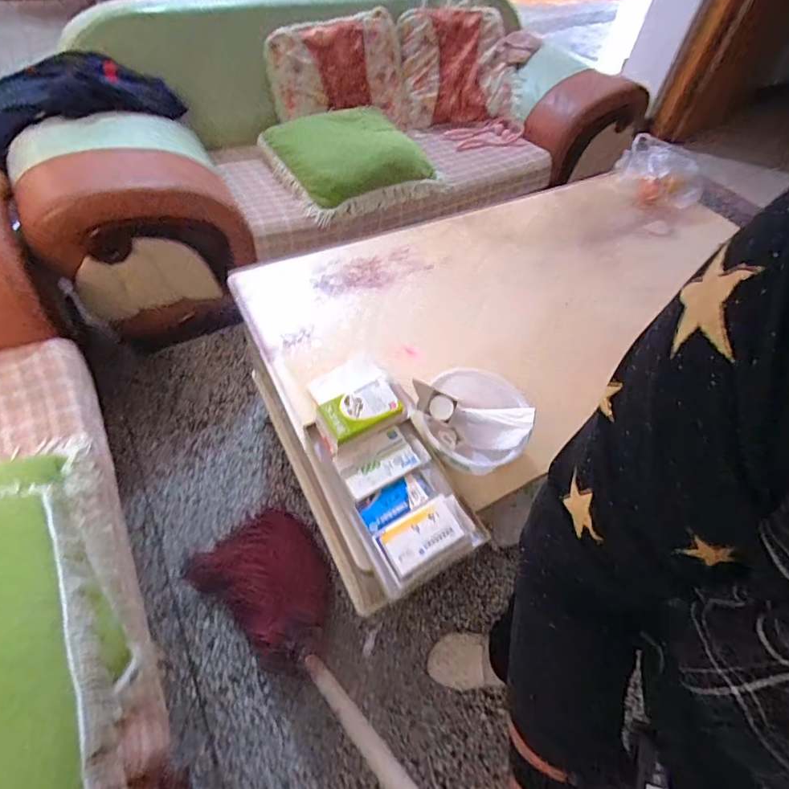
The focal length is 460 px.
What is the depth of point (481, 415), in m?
0.718
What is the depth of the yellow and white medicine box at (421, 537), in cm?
65.7
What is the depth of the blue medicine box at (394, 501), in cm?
69.4
